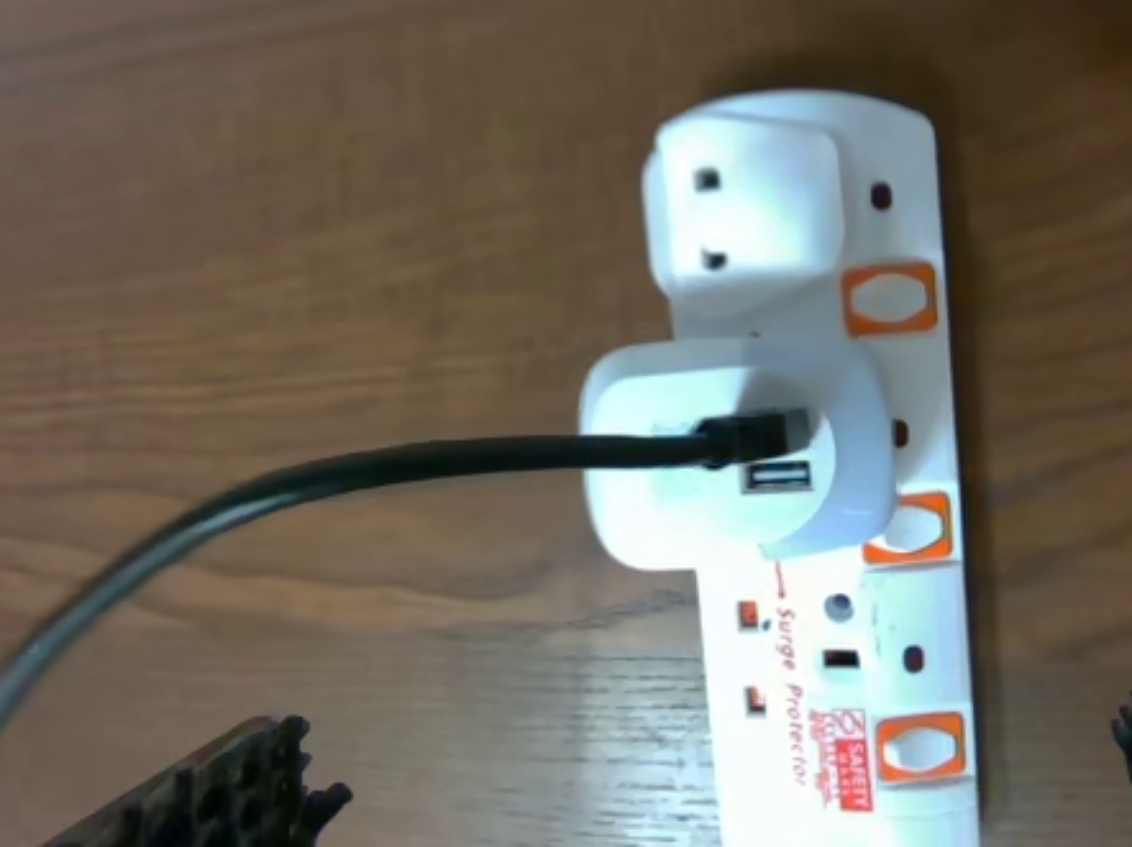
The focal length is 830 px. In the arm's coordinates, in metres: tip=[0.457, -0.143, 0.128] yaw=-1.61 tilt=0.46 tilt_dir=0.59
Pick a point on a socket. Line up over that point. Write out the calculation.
Socket: pixel (836, 513)
Where the gripper would land: (816, 575)
Offset right in the picture ≈ 0.008 m
Offset up in the picture ≈ 0.019 m
Picture right, in the arm's axes = (cos(yaw), sin(yaw)) = (cos(-1.61), sin(-1.61)) = (-0.039, -0.999)
Picture up, in the arm's axes = (-sin(yaw), cos(yaw)) = (0.999, -0.039)
Move = offset right × picture right + offset up × picture up = 0.008 × (-0.039, -0.999) + 0.019 × (0.999, -0.039) = (0.019, -0.009) m
Goal = tip + move = (0.457, -0.143) + (0.019, -0.009) = (0.476, -0.152) m
Length of the move = √(0.019² + (-0.009)²) = 0.021 m
Lined up before moving (within 0.02 m)? 0.021 ≥ 0.02, so no
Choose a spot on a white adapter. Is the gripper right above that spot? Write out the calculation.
White adapter: pixel (674, 518)
Where the gripper would land: (816, 575)
Offset right in the picture ≈ -0.026 m
Offset up in the picture ≈ 0.017 m
Picture right, in the arm's axes = (cos(yaw), sin(yaw)) = (cos(-1.61), sin(-1.61)) = (-0.039, -0.999)
Picture up, in the arm's axes = (-sin(yaw), cos(yaw)) = (0.999, -0.039)
Move = offset right × picture right + offset up × picture up = -0.026 × (-0.039, -0.999) + 0.017 × (0.999, -0.039) = (0.018, 0.025) m
Goal = tip + move = (0.457, -0.143) + (0.018, 0.025) = (0.475, -0.118) m
Length of the move = √(0.018² + 0.025²) = 0.031 m
Lined up (within 0.02 m)? 0.031 ≥ 0.02, so no
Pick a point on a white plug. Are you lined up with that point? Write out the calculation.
White plug: pixel (746, 190)
Where the gripper would land: (816, 575)
Offset right in the picture ≈ -0.017 m
Offset up in the picture ≈ 0.090 m
Picture right, in the arm's axes = (cos(yaw), sin(yaw)) = (cos(-1.61), sin(-1.61)) = (-0.039, -0.999)
Picture up, in the arm's axes = (-sin(yaw), cos(yaw)) = (0.999, -0.039)
Move = offset right × picture right + offset up × picture up = -0.017 × (-0.039, -0.999) + 0.090 × (0.999, -0.039) = (0.091, 0.013) m
Goal = tip + move = (0.457, -0.143) + (0.091, 0.013) = (0.548, -0.130) m
Length of the move = √(0.091² + 0.013²) = 0.092 m
Lined up (within 0.02 m)? 0.092 ≥ 0.02, so no
